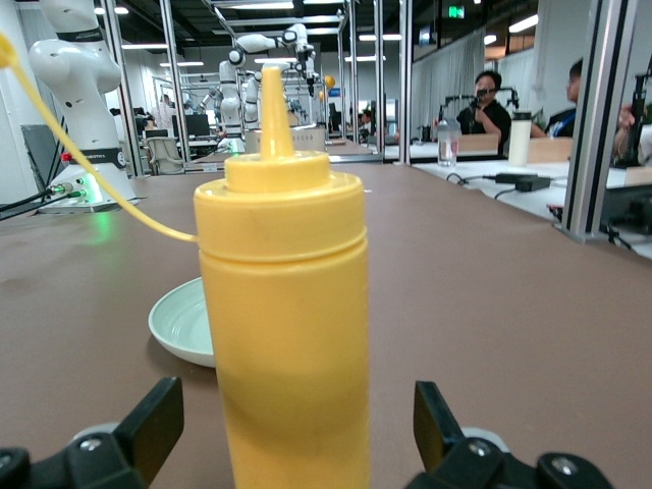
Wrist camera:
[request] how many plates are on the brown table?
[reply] one plate
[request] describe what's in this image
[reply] A yellow squeeze bottle stands on a brown table between two black gripper fingers, with a pale plate behind it and white robot arms and people in the background.
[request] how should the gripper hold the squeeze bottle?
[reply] Grip it around the body with light force so it doesn't squeeze out any contents.
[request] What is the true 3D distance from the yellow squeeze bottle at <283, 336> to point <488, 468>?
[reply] 0.067 metres.
